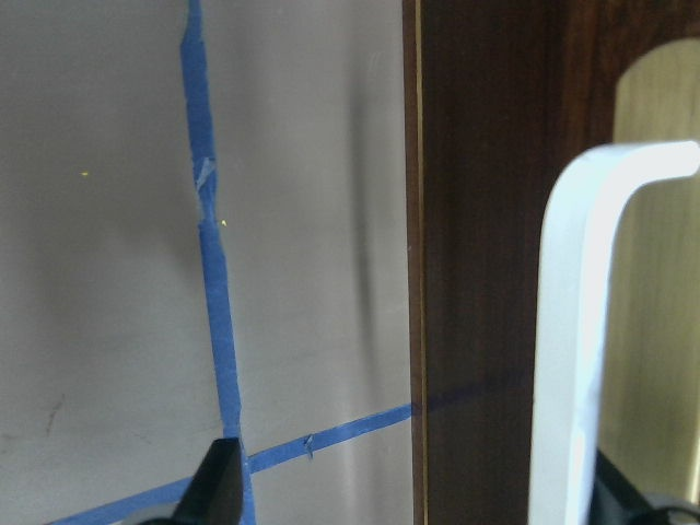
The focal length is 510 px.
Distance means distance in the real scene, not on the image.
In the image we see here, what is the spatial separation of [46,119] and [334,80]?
0.391ft

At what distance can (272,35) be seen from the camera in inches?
8.57

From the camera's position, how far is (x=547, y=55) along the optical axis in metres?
0.172

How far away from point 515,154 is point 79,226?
0.170 m

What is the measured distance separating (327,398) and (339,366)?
1.8 cm

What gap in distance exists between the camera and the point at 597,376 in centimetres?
12.3

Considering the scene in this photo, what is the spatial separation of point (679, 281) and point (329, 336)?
16.5cm

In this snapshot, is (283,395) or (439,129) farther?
(283,395)

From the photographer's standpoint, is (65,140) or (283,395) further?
(283,395)

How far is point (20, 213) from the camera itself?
0.187 m

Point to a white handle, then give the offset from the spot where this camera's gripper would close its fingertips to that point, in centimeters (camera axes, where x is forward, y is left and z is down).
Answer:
[569, 329], offset (-3.4, -4.1, -4.1)

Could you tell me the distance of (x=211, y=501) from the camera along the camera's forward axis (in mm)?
117

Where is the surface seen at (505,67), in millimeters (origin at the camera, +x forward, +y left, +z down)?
(189, -57, -74)

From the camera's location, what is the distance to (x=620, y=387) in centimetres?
14.2

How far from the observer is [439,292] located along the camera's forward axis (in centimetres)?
25.3

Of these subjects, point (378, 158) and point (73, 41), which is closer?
point (73, 41)

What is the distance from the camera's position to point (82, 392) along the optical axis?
0.210 meters

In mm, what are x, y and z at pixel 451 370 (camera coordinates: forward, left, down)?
(255, -49, 53)
